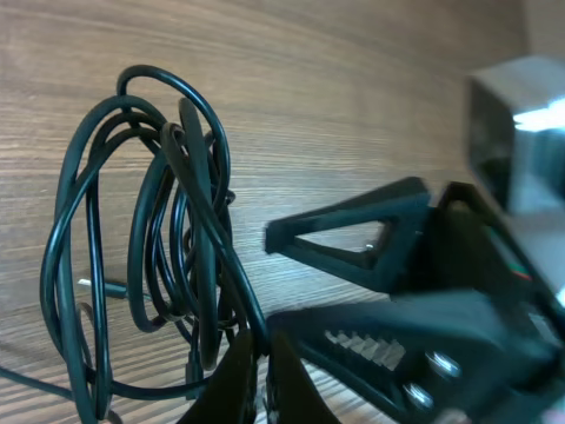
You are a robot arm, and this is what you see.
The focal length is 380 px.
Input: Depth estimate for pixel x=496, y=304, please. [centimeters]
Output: approximately 13.0cm
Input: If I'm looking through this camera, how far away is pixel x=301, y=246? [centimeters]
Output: approximately 18.8cm
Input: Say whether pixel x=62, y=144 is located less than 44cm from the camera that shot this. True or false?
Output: true
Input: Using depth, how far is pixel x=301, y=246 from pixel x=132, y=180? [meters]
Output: approximately 0.149m
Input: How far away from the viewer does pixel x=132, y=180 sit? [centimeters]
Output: approximately 27.1cm
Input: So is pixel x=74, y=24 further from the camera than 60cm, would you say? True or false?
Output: false
